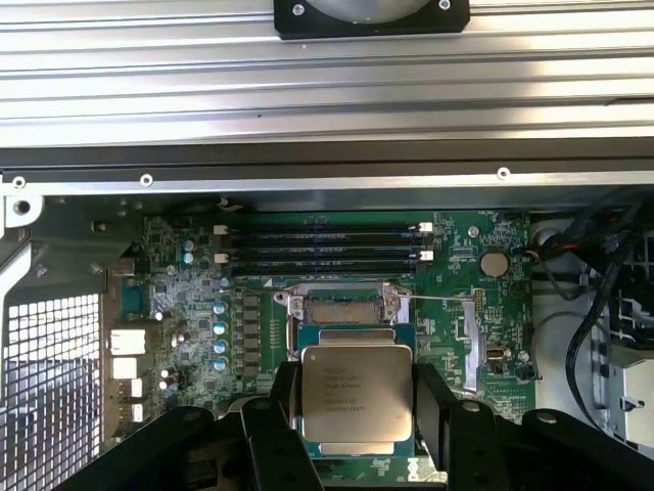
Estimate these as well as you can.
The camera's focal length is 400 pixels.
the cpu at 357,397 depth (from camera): 0.138 meters
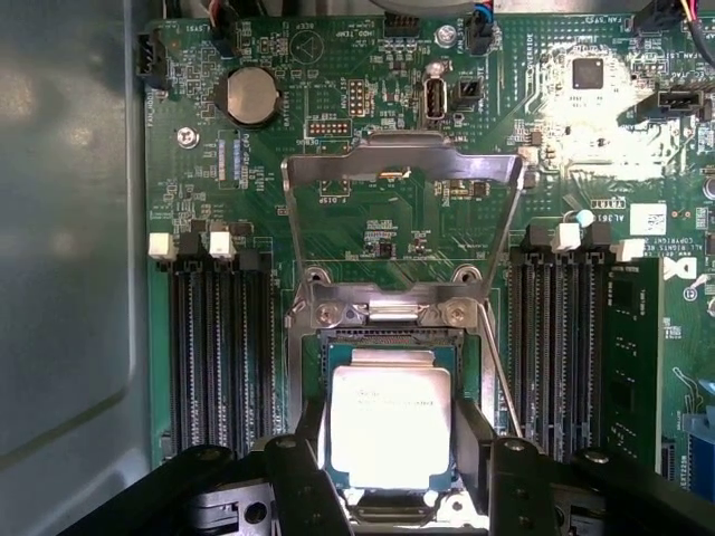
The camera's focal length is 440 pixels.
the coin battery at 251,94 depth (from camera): 0.157 meters
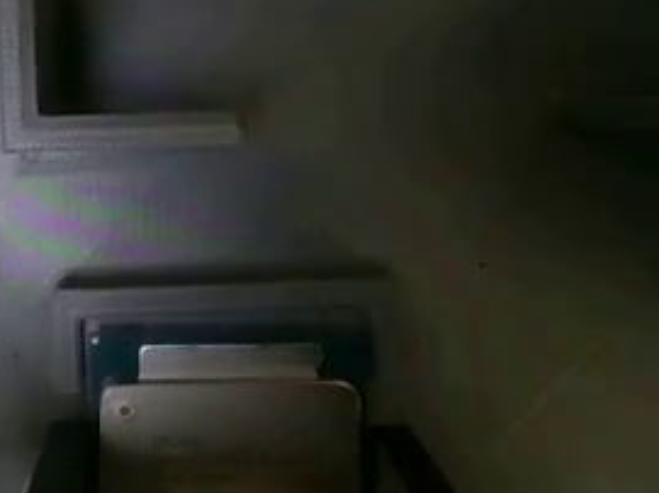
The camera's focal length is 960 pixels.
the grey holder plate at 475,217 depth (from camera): 0.175 meters
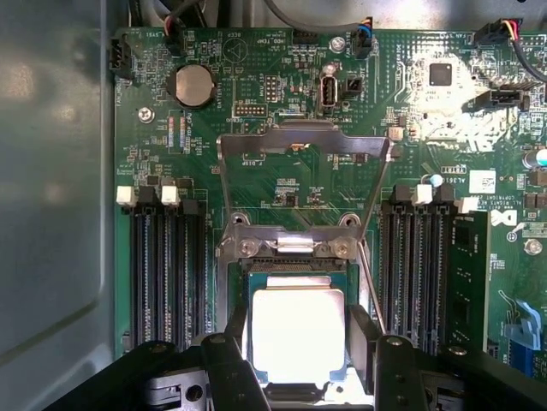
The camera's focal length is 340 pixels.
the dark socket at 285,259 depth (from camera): 0.166 meters
